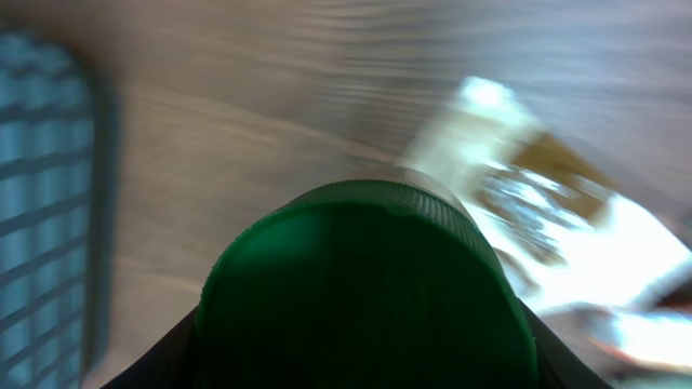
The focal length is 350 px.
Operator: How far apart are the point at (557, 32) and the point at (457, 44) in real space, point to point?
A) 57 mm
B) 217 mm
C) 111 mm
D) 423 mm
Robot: A
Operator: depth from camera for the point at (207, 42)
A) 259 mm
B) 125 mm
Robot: A
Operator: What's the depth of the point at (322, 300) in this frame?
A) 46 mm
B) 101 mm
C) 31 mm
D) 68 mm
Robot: D
